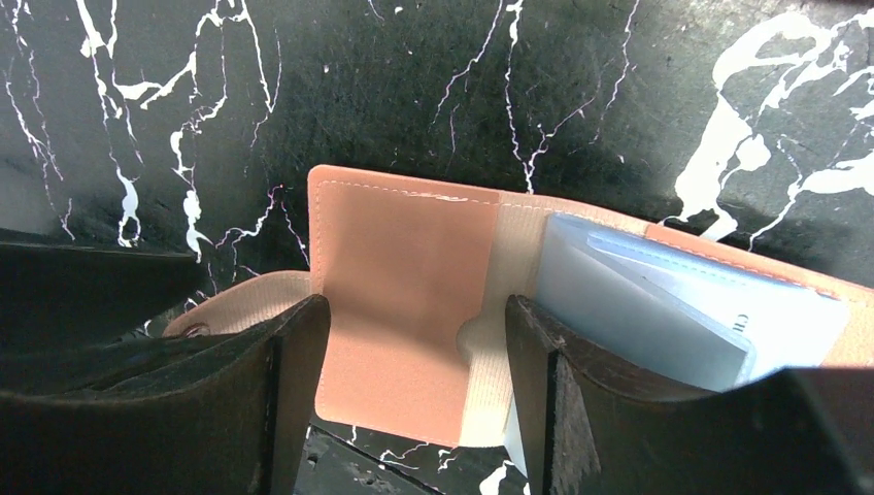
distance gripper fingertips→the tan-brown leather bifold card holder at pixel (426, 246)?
2.1 cm

